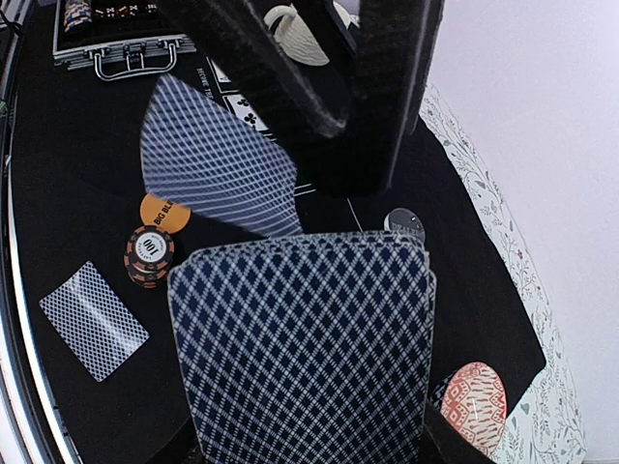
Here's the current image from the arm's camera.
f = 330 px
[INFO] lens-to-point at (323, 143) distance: 6.3 centimeters
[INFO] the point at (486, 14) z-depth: 47.8 centimeters
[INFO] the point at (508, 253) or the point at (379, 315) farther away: The point at (508, 253)
